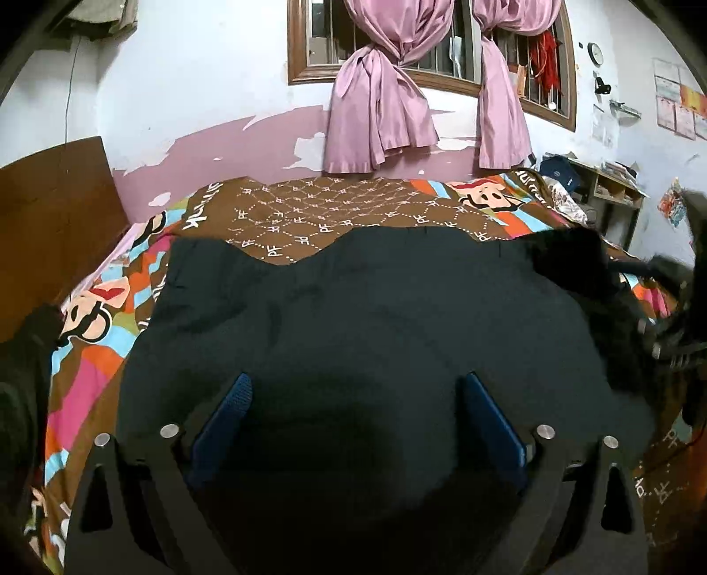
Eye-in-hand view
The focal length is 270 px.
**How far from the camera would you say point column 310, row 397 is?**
0.112m

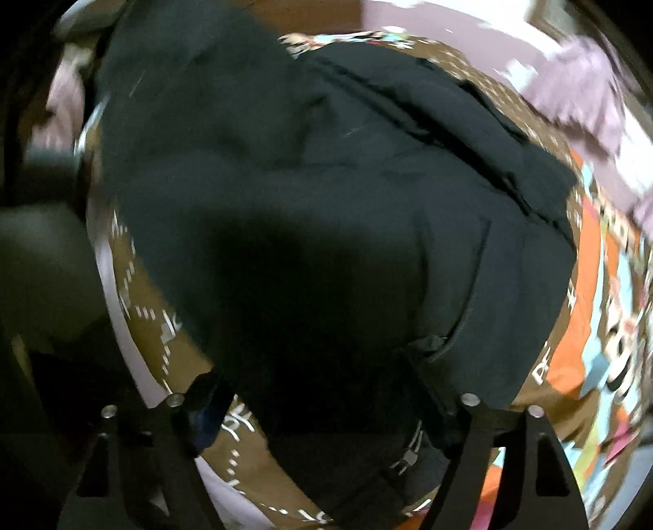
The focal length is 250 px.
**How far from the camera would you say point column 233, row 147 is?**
0.173m

